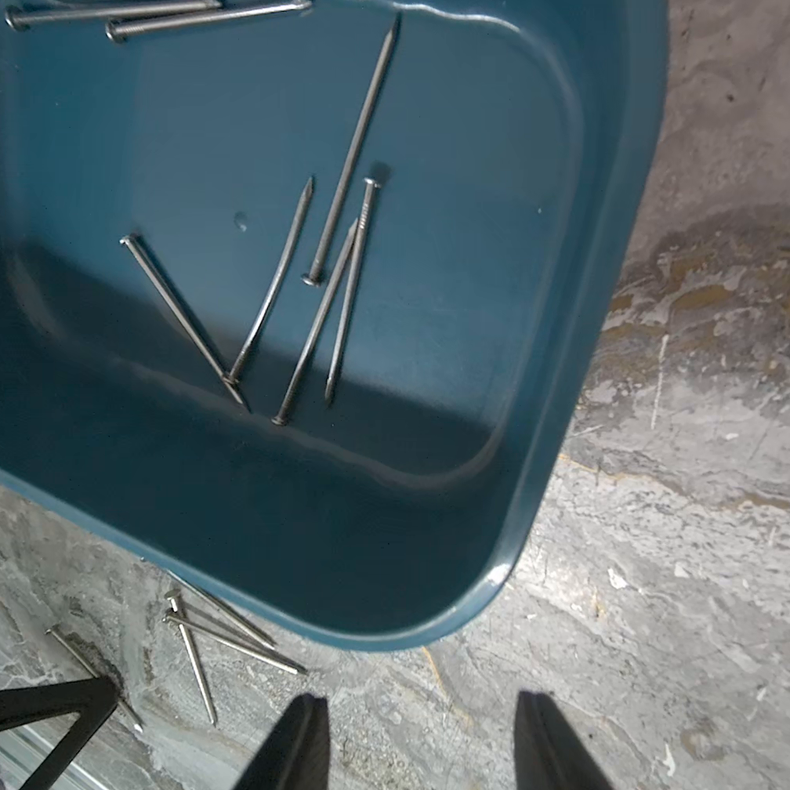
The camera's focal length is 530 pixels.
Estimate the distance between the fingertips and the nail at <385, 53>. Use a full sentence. The nail at <385, 53> is located 14.8 cm from the end effector's fingertips.
